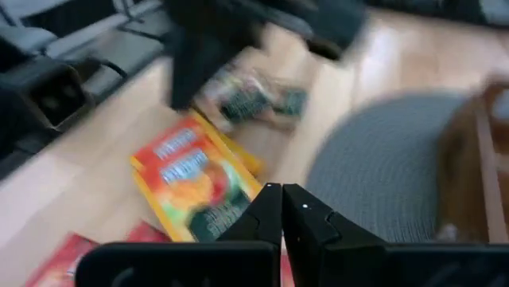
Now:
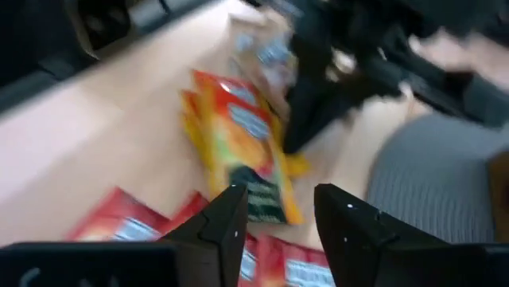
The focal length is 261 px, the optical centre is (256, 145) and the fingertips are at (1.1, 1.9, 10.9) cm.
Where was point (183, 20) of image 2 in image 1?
[136, 79]
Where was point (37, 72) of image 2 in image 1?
[13, 151]
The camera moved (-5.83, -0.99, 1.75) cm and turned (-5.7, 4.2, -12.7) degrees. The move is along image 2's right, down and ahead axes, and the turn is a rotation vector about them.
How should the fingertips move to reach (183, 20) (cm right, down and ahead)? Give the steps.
Match in image 1: (136, 79)
Lens distortion: small
Corrected for the turn = (136, 79) rotated by (5.7, -4.2, 12.7) degrees = (129, 19)
Parallax in x = 129 - 183 = -54 px
Pixels from centre = 129 - 256 = -127 px
Depth = (focal length × move right - pixels from centre × move ahead) / parallax = (261 × (-5.83) - (-127) × 1.75) / (-54) = (-1521.63 - (-222.25)) / (-54) = -1299.38 / (-54) = 24.1 cm
Right of the camera ≈ -6.9 cm
Down from the camera ≈ -11.7 cm
Offset = (right, down, depth) - fingertips = (-6.9, -11.7, 24.1) - (1.1, 1.9, 10.9) = (-8.0, -13.6, 13.2) cm
Between the fingers? no
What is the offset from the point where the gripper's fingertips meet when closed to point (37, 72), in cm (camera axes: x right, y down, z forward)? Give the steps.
Match in image 1: (13, 151)
Lens distortion: small
Corrected for the turn = (13, 151) rotated by (5.7, -4.2, 12.7) degrees = (-21, 64)
Parallax in x = -21 - 37 = -58 px
Pixels from centre = -21 - 256 = -277 px
Depth = (focal length × move right - pixels from centre × move ahead) / parallax = (261 × (-5.83) - (-277) × 1.75) / (-58) = (-1521.63 - (-484.75)) / (-58) = -1036.88 / (-58) = 17.9 cm
Right of the camera ≈ -15.3 cm
Down from the camera ≈ -5.1 cm
Offset = (right, down, depth) - fingertips = (-15.3, -5.1, 17.9) - (1.1, 1.9, 10.9) = (-16.4, -7.0, 7.0) cm
Between the fingers? no
